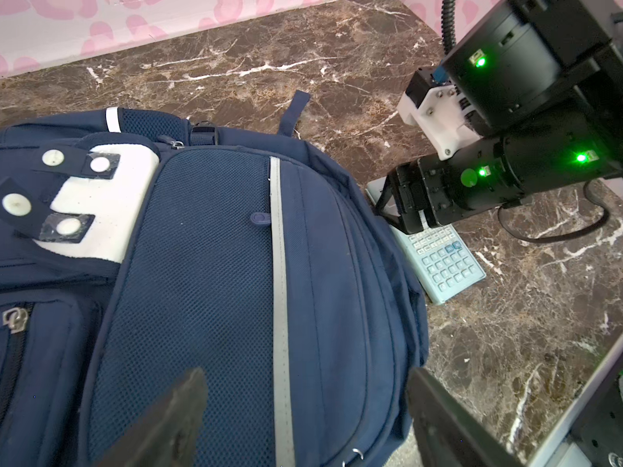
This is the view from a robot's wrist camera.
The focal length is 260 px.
Next: depth of point (10, 70) minus depth of point (447, 123). Depth-wise, point (10, 70) exceeds point (447, 123) by 11.8 cm.
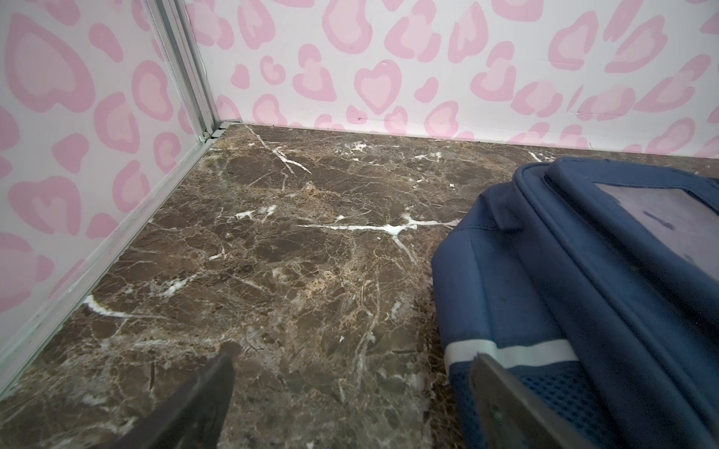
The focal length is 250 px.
Next: depth of point (421, 257) minus depth of point (381, 339). Depth-wise, point (421, 257) exceeds point (381, 339) by 5.4 cm.
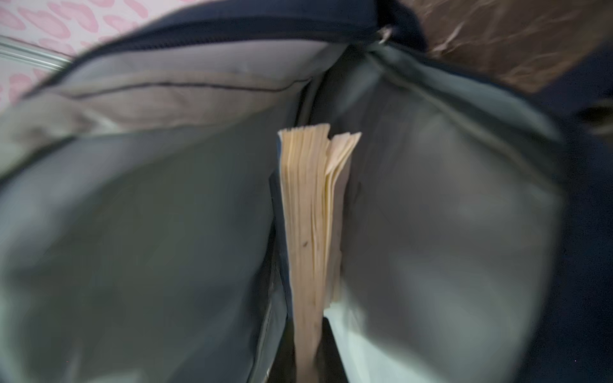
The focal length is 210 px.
Next: depth of point (493, 71) minus depth of point (312, 300). Depth-wise, point (493, 71) exceeds point (312, 300) by 8.1 cm.
